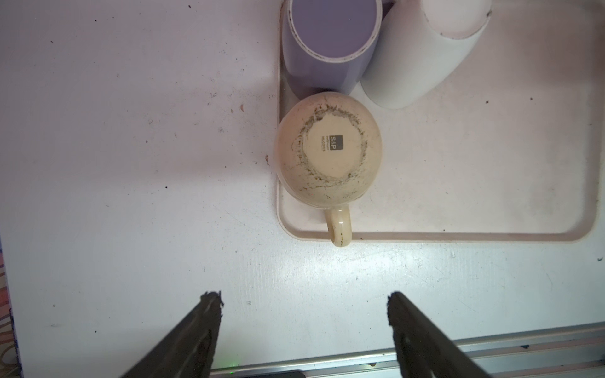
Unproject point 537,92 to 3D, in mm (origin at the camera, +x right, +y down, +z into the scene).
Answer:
(279, -104, 253)

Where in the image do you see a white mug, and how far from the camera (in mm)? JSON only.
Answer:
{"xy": [419, 59], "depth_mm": 170}

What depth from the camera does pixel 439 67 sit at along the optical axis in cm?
17.2

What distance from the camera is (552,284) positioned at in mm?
265

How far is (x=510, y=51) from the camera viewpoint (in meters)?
0.251

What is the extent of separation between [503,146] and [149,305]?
0.467 m

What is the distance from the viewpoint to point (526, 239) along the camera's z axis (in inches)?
10.16

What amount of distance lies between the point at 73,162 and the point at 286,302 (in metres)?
0.299

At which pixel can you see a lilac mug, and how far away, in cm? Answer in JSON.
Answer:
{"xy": [327, 49], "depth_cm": 16.4}

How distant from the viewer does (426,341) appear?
0.217 ft

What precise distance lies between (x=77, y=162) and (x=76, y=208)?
0.051m

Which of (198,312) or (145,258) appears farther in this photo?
(145,258)

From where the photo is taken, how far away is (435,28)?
0.148 meters

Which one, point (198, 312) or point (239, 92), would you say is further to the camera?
point (239, 92)

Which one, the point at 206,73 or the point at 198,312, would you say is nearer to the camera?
the point at 198,312

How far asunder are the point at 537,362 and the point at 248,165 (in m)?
0.432

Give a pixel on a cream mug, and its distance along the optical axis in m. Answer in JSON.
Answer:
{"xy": [327, 153], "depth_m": 0.164}

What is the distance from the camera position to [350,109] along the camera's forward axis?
16.5 centimetres

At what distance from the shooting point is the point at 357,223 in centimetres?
25.6

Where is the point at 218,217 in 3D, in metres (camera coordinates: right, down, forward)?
(-0.104, 0.036, 0.256)
